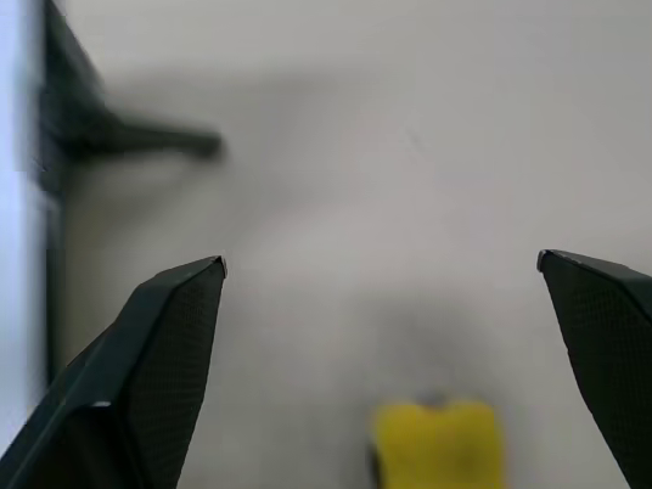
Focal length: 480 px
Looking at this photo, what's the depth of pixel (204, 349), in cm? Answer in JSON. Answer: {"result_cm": 9.3}
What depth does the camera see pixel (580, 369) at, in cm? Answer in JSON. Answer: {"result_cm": 9.1}
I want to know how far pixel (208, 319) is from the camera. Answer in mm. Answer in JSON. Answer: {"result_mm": 95}
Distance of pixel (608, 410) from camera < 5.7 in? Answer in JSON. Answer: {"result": true}
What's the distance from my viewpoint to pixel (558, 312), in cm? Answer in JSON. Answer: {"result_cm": 9.9}
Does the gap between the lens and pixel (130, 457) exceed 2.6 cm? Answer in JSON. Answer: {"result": true}
